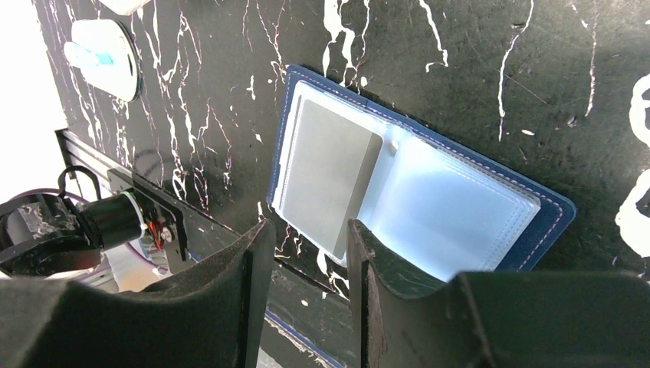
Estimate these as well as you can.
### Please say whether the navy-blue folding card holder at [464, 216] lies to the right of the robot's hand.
yes

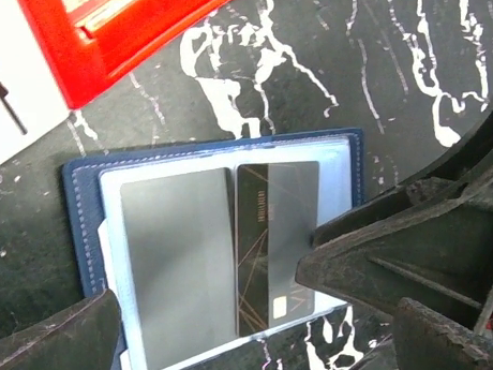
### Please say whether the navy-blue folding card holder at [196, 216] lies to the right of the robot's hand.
no

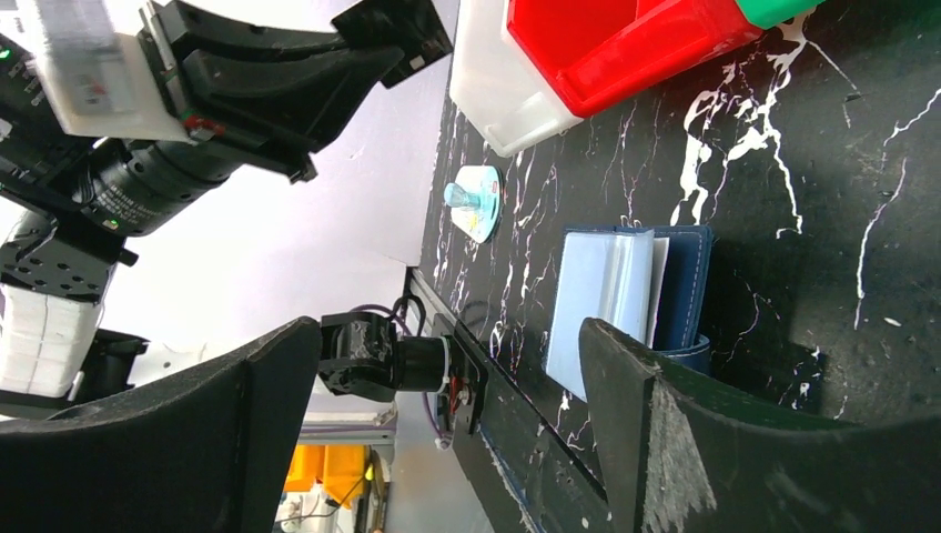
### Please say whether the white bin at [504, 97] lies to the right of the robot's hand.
yes

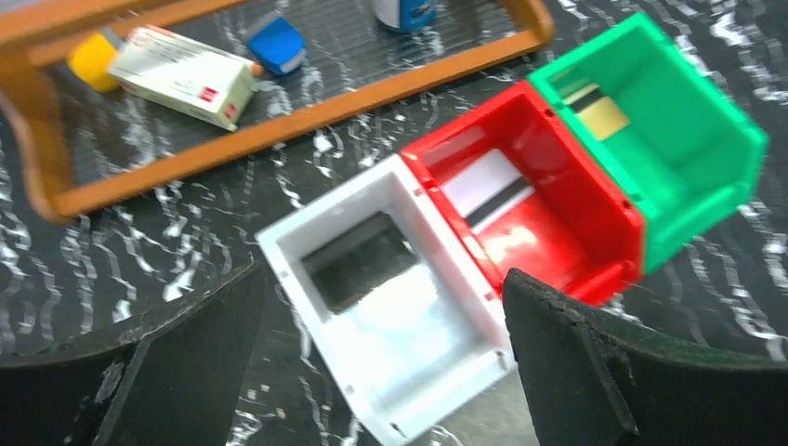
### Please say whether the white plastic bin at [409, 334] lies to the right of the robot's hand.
yes

